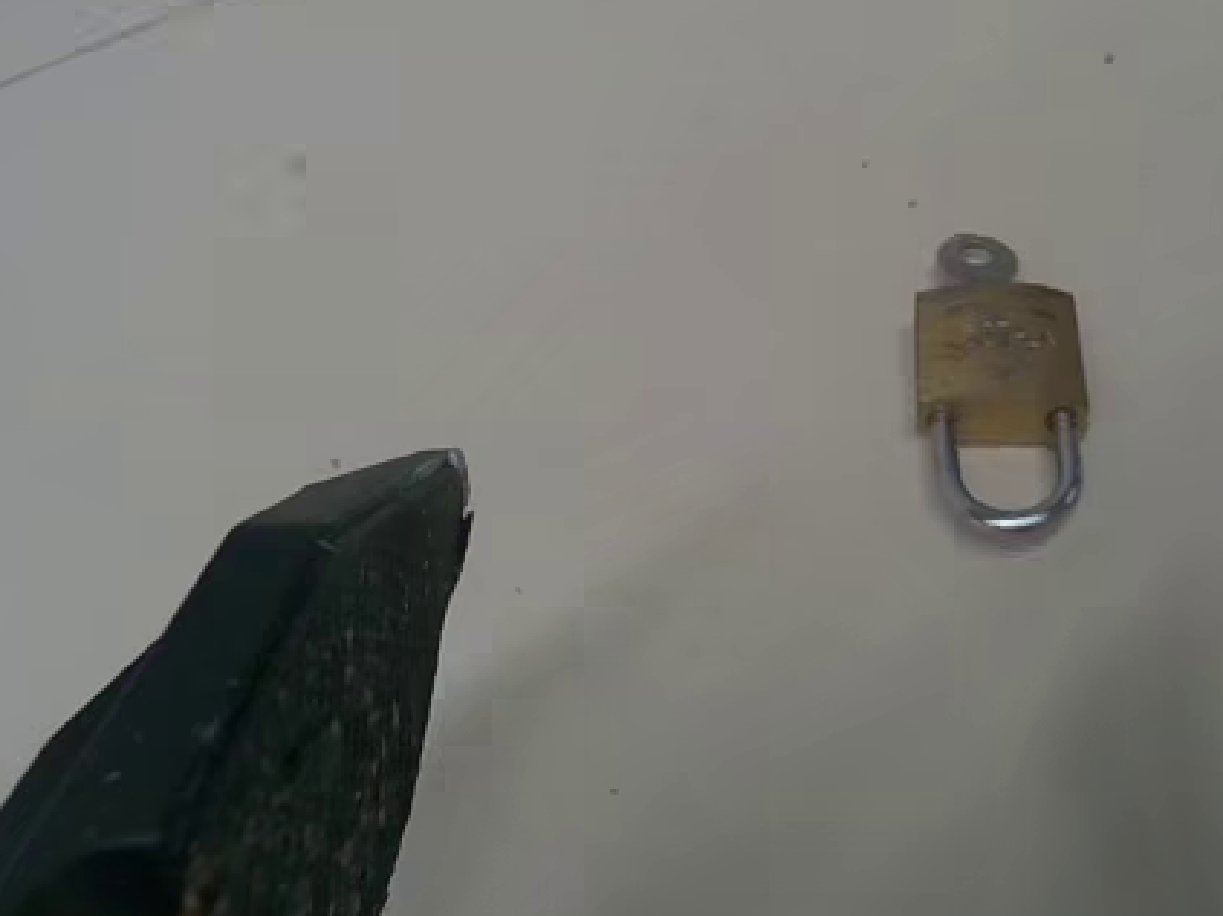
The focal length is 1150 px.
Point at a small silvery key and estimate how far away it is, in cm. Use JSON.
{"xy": [978, 261], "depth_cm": 19.1}
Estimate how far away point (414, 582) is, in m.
0.09
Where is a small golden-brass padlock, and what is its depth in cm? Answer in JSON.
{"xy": [1001, 362], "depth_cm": 16.5}
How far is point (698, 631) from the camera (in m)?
0.15
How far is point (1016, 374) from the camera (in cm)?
16.3
